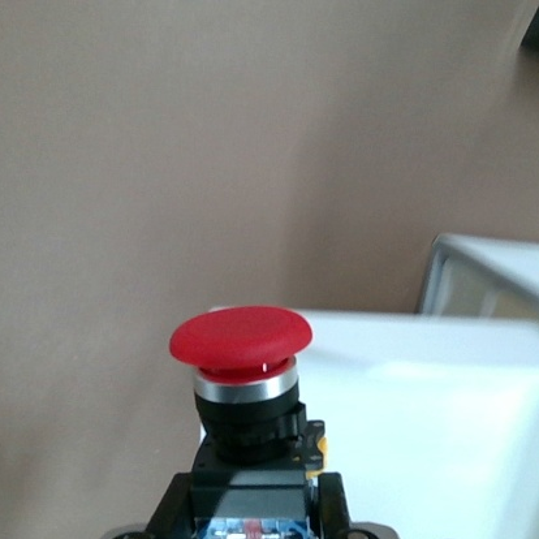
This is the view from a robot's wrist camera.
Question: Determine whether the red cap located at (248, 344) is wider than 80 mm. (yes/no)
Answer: no

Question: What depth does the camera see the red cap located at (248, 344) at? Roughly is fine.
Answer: about 5 in

